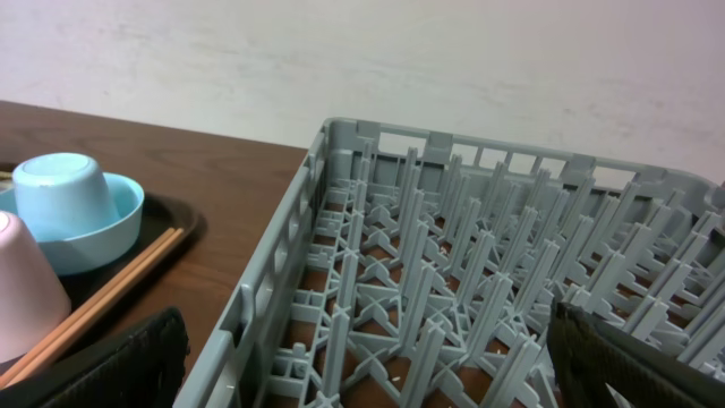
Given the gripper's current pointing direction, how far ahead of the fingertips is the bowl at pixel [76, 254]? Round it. 7 inches
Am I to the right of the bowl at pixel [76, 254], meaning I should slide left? yes
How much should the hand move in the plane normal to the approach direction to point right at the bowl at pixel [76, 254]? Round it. 9 inches to the left and 4 inches down
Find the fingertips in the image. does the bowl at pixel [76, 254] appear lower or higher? higher
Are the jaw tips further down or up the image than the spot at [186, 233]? down
